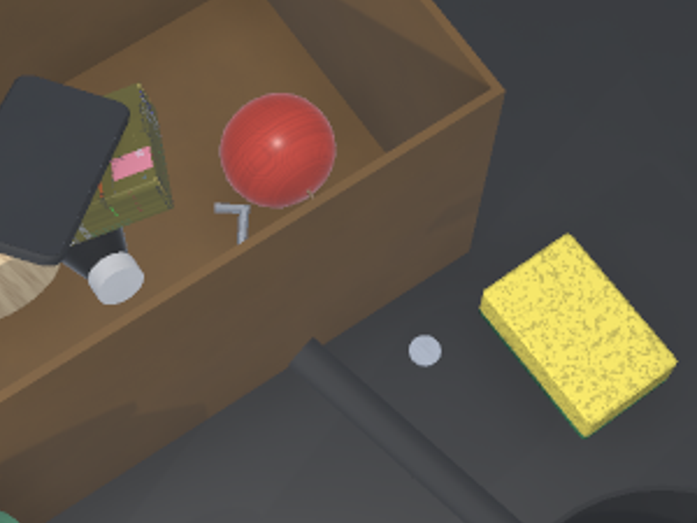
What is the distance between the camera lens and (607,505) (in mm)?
961

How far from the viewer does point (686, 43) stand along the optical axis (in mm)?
1195

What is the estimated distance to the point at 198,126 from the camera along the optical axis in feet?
3.795

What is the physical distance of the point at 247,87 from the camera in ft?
3.836

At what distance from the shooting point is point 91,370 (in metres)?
0.891

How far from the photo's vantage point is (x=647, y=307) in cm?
111.6
